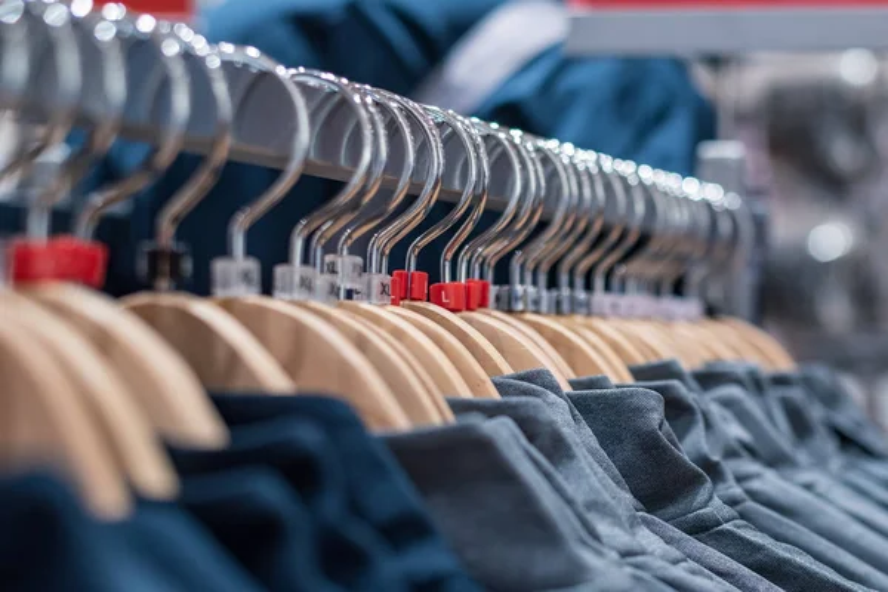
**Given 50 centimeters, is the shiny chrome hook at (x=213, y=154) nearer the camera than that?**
no

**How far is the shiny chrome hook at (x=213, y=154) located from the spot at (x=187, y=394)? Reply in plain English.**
The Euclidean distance from the shiny chrome hook at (x=213, y=154) to the spot at (x=187, y=394) measures 15 centimeters.

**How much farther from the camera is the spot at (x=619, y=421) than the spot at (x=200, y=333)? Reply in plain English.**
The front-to-back separation from the spot at (x=200, y=333) back to the spot at (x=619, y=421) is 23 centimeters.

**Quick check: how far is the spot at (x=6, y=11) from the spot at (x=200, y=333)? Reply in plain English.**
From the spot at (x=6, y=11) to the spot at (x=200, y=333) it is 14 centimeters.

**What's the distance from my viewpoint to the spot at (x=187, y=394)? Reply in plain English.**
The distance from the camera to the spot at (x=187, y=394) is 76 centimeters.

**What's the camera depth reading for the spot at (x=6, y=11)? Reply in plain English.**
The spot at (x=6, y=11) appears at a camera distance of 81 centimeters.

